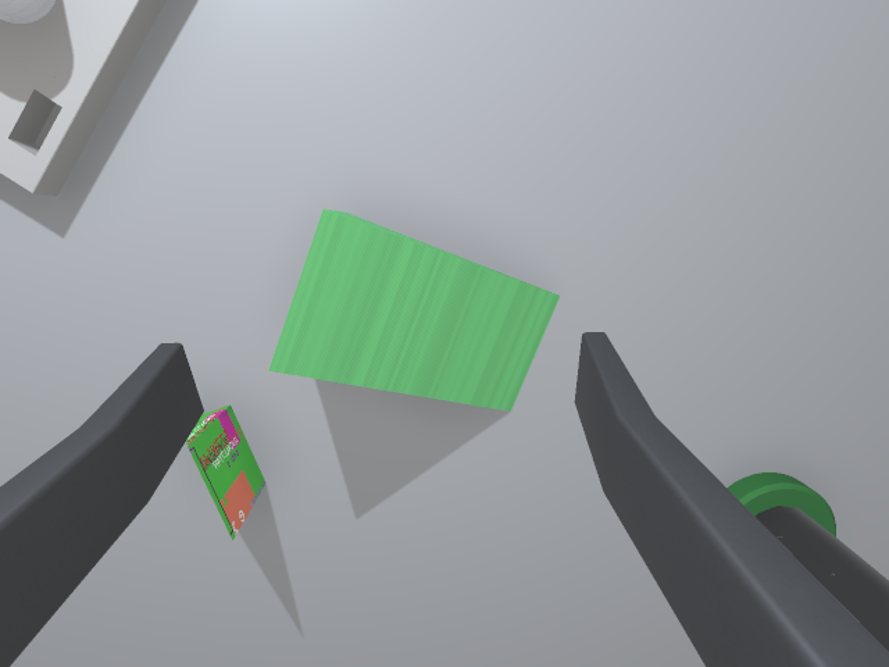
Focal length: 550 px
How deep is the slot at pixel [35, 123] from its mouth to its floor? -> ~22 mm
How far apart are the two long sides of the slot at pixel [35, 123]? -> ~17 mm
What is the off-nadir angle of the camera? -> ~12°
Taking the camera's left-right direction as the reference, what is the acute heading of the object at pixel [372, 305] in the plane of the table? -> ~21°
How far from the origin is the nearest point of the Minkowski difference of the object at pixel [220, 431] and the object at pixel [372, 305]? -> ~69 mm
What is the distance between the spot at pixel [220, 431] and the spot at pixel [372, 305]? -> ~137 mm
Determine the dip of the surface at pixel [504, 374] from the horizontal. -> ~29°
